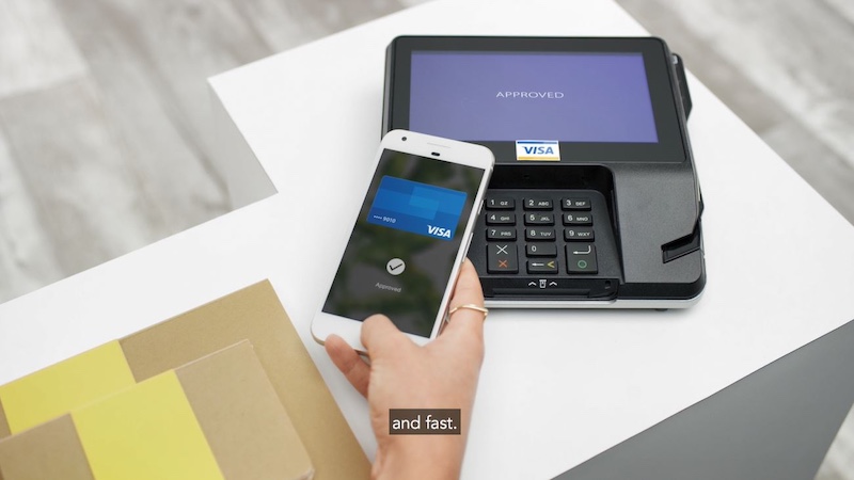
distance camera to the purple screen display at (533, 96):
80 centimetres
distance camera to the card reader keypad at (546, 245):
74 centimetres
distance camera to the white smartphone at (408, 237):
74 centimetres
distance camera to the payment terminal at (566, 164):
77 centimetres
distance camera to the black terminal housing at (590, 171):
77 centimetres
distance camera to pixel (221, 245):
78 centimetres
